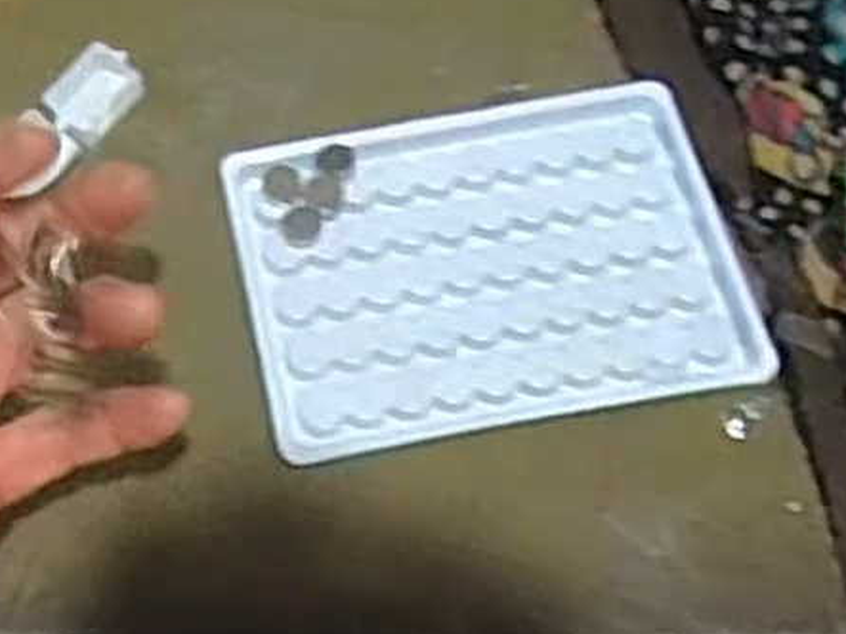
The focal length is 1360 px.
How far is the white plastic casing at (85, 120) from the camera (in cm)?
40.0
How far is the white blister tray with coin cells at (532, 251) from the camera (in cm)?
37.0
